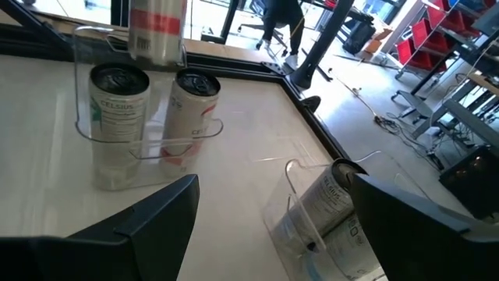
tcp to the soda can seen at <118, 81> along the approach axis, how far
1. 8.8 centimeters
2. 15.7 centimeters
2. 15.7 centimeters
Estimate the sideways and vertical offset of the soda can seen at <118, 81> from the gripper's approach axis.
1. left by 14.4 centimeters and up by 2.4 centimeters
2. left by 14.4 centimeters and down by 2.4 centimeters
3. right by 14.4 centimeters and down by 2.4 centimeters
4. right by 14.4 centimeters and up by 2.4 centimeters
1. left by 14.4 centimeters and up by 2.4 centimeters
